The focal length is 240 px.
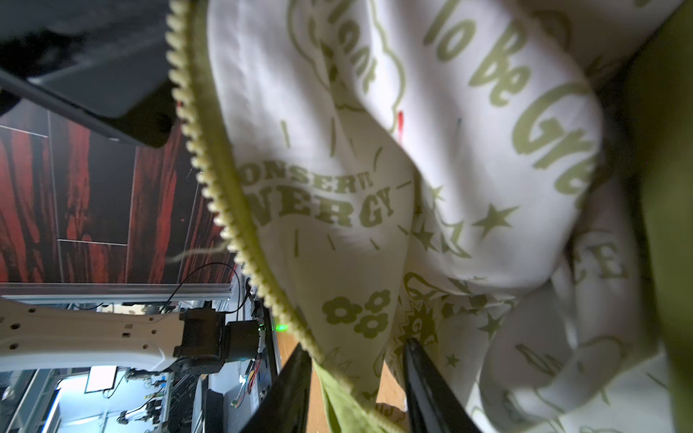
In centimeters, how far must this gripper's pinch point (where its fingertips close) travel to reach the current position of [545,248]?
7.5

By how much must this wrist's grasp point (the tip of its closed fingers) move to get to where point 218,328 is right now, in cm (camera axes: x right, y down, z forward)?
(-22.6, 13.0, 31.2)

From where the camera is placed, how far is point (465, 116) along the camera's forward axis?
6.1cm

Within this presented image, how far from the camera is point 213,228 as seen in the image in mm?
650

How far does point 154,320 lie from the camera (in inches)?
13.52

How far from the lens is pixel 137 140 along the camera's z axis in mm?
92

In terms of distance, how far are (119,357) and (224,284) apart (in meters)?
0.498

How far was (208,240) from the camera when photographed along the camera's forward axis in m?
0.667

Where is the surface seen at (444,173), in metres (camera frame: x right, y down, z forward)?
(0.025, -0.011, 0.067)

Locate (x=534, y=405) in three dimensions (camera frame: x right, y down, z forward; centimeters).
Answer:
(5.3, 5.3, 7.2)

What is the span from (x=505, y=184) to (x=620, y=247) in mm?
43

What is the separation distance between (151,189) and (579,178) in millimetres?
695

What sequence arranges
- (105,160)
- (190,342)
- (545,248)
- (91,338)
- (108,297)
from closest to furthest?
(545,248) < (91,338) < (190,342) < (105,160) < (108,297)

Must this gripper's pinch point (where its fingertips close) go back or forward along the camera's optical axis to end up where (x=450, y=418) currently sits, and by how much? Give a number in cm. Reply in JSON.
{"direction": "back", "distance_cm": 4.1}

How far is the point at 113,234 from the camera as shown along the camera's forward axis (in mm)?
561

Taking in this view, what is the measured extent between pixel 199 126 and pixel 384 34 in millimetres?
46

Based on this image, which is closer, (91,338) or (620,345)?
(620,345)

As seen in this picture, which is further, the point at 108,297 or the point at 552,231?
the point at 108,297

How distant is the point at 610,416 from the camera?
9.4 cm

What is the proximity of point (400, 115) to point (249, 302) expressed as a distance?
54.1 cm

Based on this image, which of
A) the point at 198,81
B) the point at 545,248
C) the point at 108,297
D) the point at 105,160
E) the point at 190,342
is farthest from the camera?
the point at 108,297

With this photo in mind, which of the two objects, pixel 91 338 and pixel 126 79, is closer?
pixel 126 79

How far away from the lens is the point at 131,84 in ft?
0.229

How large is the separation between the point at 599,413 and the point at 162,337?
44.7cm

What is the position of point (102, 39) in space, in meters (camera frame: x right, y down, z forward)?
(-0.060, -0.039, 0.058)

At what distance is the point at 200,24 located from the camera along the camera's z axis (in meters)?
0.052

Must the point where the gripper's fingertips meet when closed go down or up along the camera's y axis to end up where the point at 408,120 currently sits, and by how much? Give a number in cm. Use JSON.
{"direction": "up", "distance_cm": 7.3}
